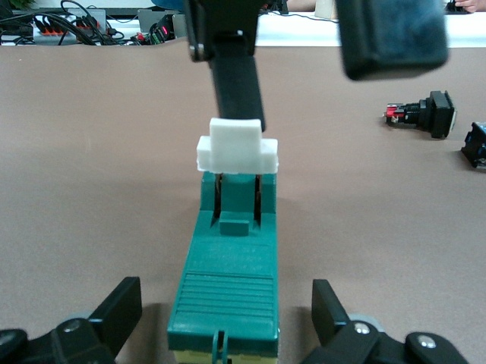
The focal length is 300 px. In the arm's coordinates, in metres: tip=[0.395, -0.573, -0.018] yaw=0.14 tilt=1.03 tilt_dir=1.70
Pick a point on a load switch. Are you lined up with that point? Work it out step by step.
Load switch: at (228, 258)
Where the gripper would land if lowered vertically: (226, 296)
Gap right in the picture: about 0.002 m
Gap up in the picture: about -0.005 m (as if seen from straight overhead; perspective puts the point's pixel above the landing spot)
Picture right, in the arm's axes = (cos(yaw), sin(yaw)) = (cos(0.14), sin(0.14)) = (0.990, 0.140)
Picture up, in the arm's axes = (-sin(yaw), cos(yaw)) = (-0.140, 0.990)
Move = gap right * picture right + gap up * picture up = 0.002 * (0.990, 0.140) + (-0.005) * (-0.140, 0.990) = (0.003, -0.005) m
Target = tip + move = (0.395, -0.573) + (0.003, -0.005) = (0.398, -0.578) m
Length of the move = sqrt(0.003^2 + (-0.005)^2) = 0.006 m
Lined up (within 0.02 m)? 0.006 < 0.02, so yes
